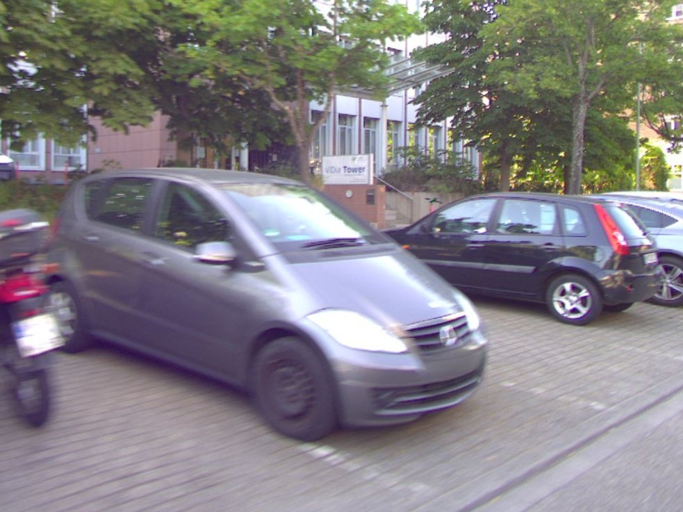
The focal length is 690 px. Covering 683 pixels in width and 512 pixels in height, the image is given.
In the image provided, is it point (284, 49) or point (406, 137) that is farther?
point (406, 137)

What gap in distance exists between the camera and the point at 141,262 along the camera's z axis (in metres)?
5.06

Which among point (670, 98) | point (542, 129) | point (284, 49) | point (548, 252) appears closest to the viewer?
point (548, 252)

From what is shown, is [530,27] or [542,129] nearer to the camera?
[530,27]

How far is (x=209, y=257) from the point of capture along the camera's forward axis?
4.45m

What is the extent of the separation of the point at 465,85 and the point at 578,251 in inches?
815

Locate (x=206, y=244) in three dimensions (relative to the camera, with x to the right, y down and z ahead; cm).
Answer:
(-87, -6, 441)

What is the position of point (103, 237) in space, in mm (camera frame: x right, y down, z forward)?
(-1914, -135, 5334)

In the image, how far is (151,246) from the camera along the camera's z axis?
4.96 metres

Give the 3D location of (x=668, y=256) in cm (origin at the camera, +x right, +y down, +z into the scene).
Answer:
(368, -3, 885)

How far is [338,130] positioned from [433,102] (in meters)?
5.85

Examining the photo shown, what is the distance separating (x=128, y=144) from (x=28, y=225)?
23083 mm

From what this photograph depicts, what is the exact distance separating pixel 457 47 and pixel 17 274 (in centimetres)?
2516

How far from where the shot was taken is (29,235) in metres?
3.68

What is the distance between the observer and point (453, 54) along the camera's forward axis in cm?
2620

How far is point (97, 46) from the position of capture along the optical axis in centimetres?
1282

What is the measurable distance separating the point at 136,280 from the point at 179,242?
49 cm

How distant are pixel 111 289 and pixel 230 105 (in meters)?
11.6

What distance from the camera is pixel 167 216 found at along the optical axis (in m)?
5.01

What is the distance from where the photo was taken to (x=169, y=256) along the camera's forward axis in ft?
15.8

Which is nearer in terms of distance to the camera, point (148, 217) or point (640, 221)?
point (148, 217)

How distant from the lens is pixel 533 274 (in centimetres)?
884

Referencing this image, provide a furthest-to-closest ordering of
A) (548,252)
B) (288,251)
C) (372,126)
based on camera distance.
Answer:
(372,126)
(548,252)
(288,251)
